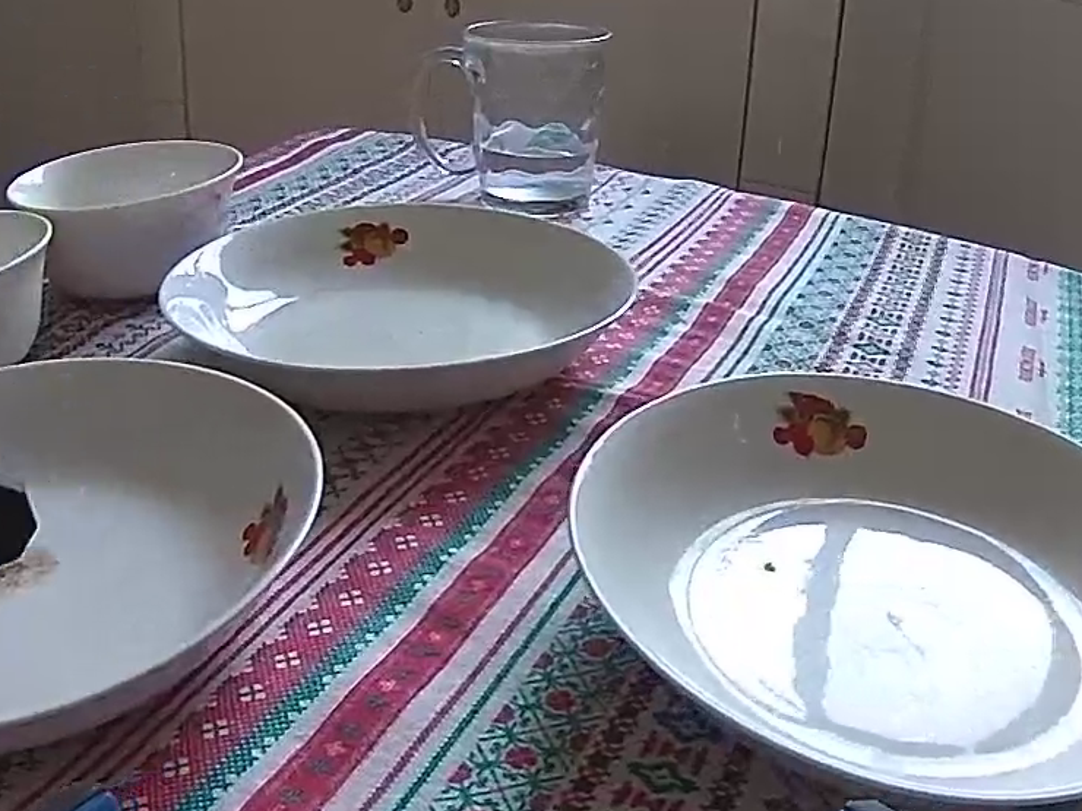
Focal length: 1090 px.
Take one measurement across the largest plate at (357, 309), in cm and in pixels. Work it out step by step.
Actual size ≈ 17.4 cm
Edges: (163, 313), (632, 300)
Size in pixels = sqrt((632 - 163)^2 + (313 - 300)^2) = 469 px
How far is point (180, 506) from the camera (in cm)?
31.6
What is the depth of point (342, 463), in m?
0.351
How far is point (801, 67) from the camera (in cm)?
98.0
